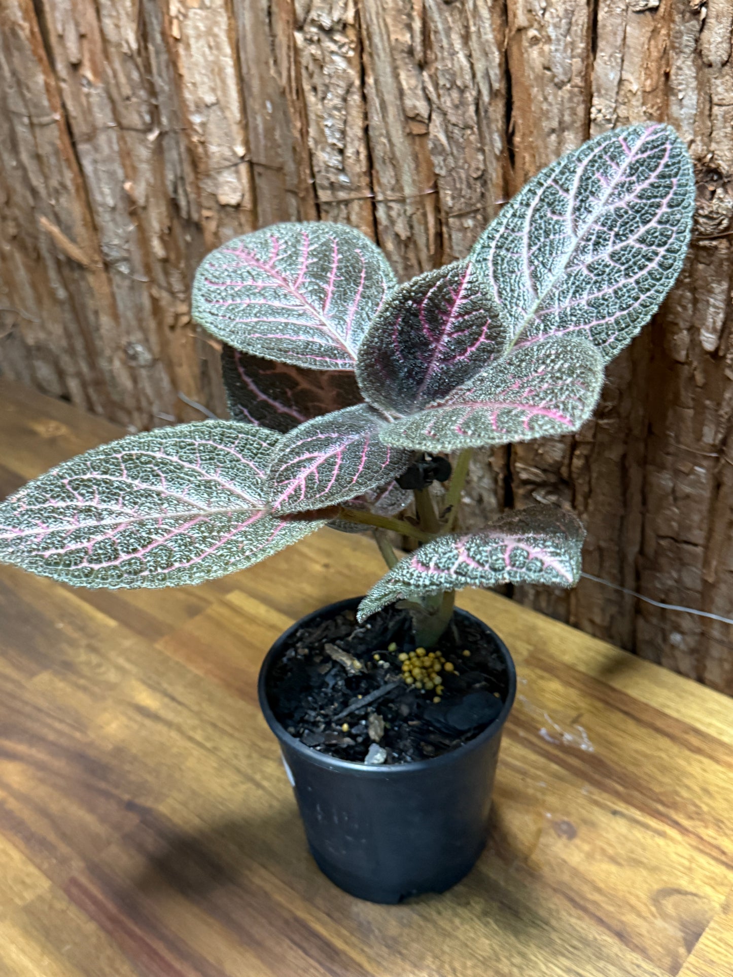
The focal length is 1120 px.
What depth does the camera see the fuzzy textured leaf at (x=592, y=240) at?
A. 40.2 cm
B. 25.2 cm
A

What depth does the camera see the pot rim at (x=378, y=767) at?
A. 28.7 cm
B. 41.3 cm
B

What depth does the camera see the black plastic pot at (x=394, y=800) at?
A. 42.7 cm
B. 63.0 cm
A

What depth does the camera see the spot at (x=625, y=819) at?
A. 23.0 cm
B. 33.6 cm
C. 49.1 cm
C

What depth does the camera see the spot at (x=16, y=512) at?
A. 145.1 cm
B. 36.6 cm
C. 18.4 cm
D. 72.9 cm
B

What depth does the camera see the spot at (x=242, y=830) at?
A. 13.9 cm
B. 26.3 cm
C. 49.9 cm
C

